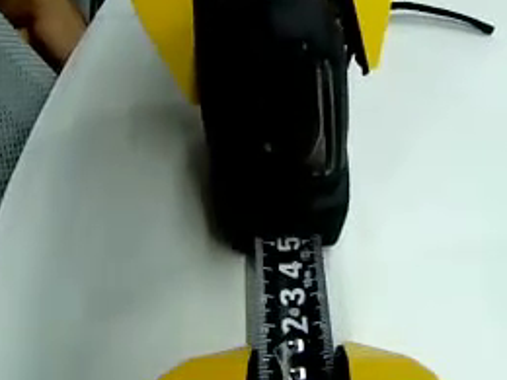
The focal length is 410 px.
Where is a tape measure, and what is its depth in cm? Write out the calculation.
Pixel: (291, 336)
Edges: (250, 320), (328, 311)
Size in pixels = sqrt((328 - 250)^2 + (320 - 311)^2) = 79 px
True size: about 2.4 cm
Distance = focal length * true size / size in pixels = 410 * 2.4 / 79 = 12.5 cm
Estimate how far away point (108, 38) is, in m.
0.259
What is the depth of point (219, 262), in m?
0.149
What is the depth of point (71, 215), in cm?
16.3
